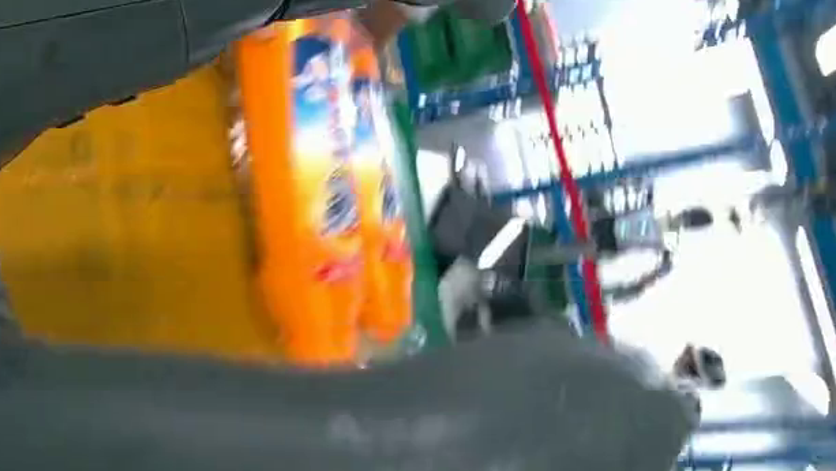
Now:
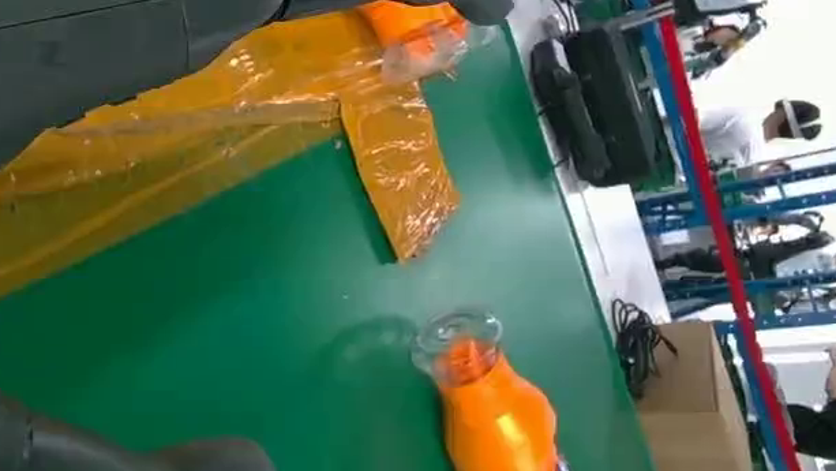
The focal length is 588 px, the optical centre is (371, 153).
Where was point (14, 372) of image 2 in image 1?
out of view
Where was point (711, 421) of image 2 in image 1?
out of view
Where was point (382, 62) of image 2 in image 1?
hidden
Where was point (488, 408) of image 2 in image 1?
out of view
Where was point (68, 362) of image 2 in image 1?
out of view
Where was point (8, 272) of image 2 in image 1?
out of view
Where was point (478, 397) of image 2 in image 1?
out of view
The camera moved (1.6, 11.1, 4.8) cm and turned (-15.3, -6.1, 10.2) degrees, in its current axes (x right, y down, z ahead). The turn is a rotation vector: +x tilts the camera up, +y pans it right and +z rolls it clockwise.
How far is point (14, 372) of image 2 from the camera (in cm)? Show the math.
In image 1: out of view, so can't triangulate
Estimated depth ≈ 19.2 cm
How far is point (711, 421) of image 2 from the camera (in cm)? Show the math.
In image 1: out of view, so can't triangulate
Estimated depth ≈ 74.5 cm
